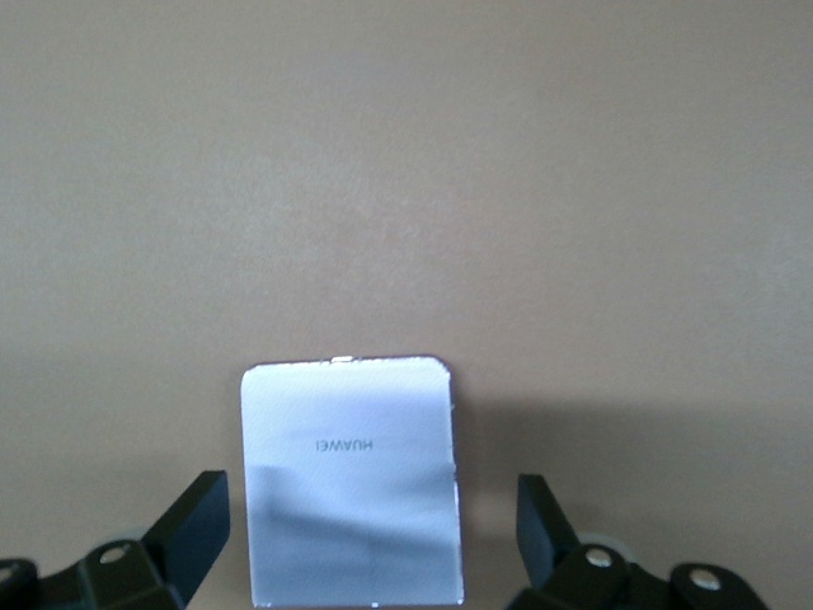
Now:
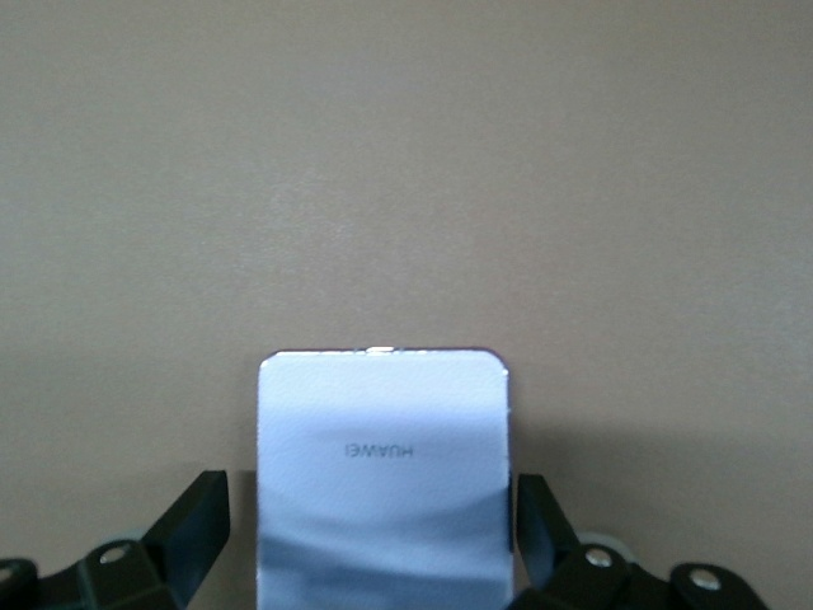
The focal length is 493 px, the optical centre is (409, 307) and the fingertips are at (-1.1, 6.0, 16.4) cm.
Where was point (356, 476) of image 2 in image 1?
[326, 467]
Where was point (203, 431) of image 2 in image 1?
[198, 432]
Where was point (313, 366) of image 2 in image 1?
[285, 377]
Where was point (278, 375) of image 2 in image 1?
[257, 385]
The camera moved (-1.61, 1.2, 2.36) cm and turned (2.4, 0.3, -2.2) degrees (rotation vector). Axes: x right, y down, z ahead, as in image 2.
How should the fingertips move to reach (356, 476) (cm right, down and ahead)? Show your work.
Match in image 1: (326, 467)
Lens distortion: small
Corrected for the turn = (326, 467) rotated by (-2.4, -0.3, 2.2) degrees = (316, 487)
Parallax in x = 316 - 356 = -40 px
Pixels from centre = 316 - 409 = -93 px
Depth = (focal length × move right - pixels from centre × move ahead) / parallax = (493 × (-1.61) - (-93) × 2.36) / (-40) = (-793.73 - (-219.48)) / (-40) = -574.25 / (-40) = 14.4 cm
Right of the camera = (x - centre x) × depth / focal length = (356 - 409) × 14.4 / 493 = -1.5 cm
Down from the camera = (y - centre y) × depth / focal length = (476 - 307) × 14.4 / 493 = 4.9 cm
From the fingertips = (right, down, depth) - fingertips = (-1.5, 4.9, 14.4) - (-1.1, 6.0, 16.4) = (-0.4, -1.1, -2.0) cm
Between the fingers? maybe
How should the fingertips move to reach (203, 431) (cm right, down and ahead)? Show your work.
Match in image 1: (198, 432)
Lens distortion: small
Corrected for the turn = (198, 432) rotated by (-2.4, -0.3, 2.2) degrees = (187, 446)
Parallax in x = 187 - 203 = -16 px
Pixels from centre = 187 - 409 = -222 px
Depth = (focal length × move right - pixels from centre × move ahead) / parallax = (493 × (-1.61) - (-222) × 2.36) / (-16) = (-793.73 - (-523.92)) / (-16) = -269.81 / (-16) = 16.9 cm
Right of the camera = (x - centre x) × depth / focal length = (203 - 409) × 16.9 / 493 = -7.1 cm
Down from the camera = (y - centre y) × depth / focal length = (431 - 307) × 16.9 / 493 = 4.3 cm
From the fingertips = (right, down, depth) - fingertips = (-7.1, 4.3, 16.9) - (-1.1, 6.0, 16.4) = (-6.0, -1.7, 0.5) cm
Between the fingers? no
